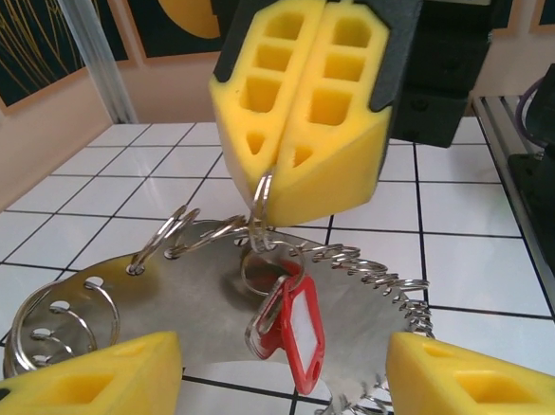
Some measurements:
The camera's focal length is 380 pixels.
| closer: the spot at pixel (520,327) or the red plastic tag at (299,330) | the red plastic tag at (299,330) |
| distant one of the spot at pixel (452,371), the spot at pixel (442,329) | the spot at pixel (442,329) |
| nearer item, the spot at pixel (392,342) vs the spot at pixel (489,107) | the spot at pixel (392,342) |
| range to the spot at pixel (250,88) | 4.1 in |
